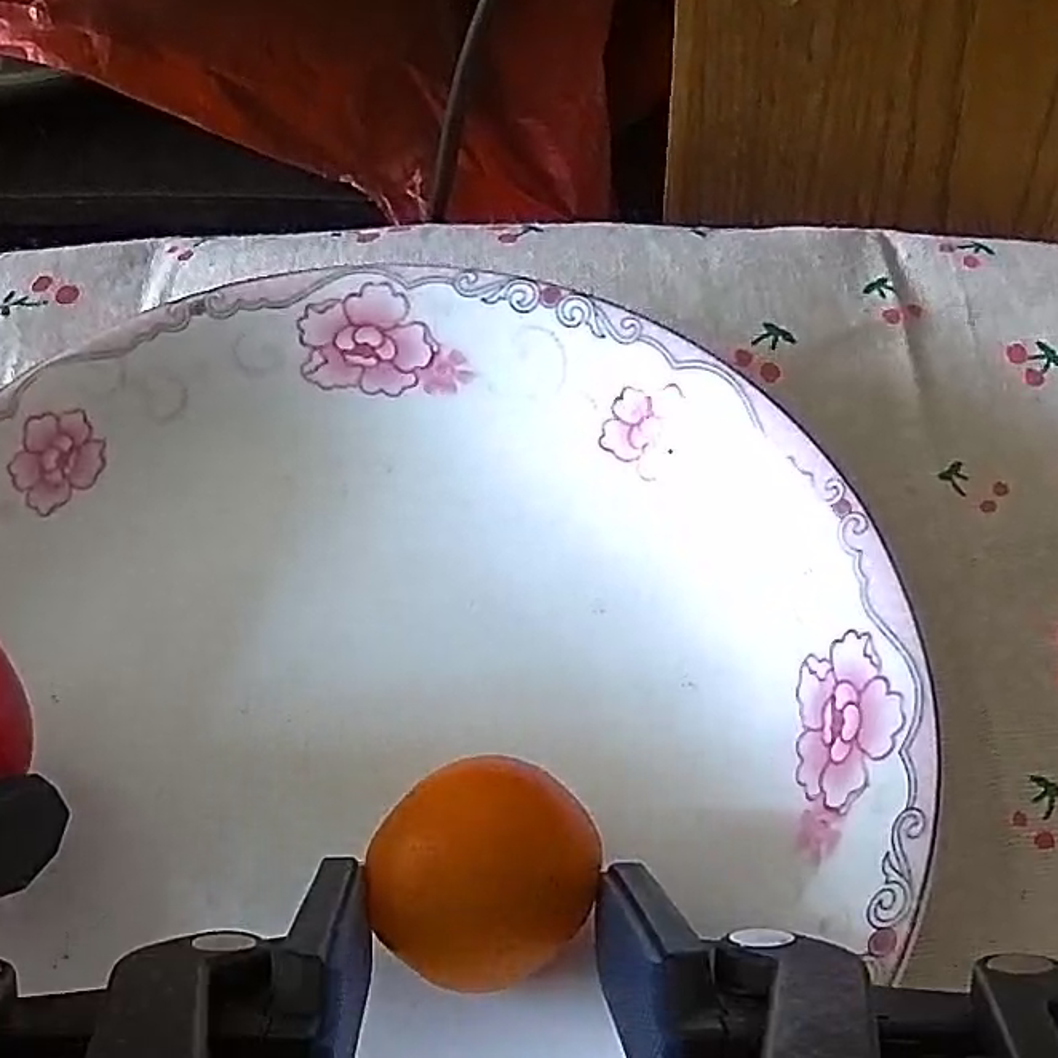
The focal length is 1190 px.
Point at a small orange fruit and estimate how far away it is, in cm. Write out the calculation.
Position in the image: (485, 871)
Edge pixels: (407, 964), (562, 781)
Span in the image = √((562 - 407)² + (964 - 781)²) = 240 px
Real span ≈ 3.0 cm
Depth = focal length · real span / span in the image = 1190 · 3.0 / 240 = 14.9 cm
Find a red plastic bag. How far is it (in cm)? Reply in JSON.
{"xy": [186, 5], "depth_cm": 29.5}
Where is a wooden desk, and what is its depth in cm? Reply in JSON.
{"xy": [1030, 5], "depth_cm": 20.6}
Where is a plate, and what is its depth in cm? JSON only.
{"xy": [310, 595], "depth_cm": 20.8}
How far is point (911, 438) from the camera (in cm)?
22.0
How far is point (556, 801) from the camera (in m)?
0.148
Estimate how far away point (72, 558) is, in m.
0.211
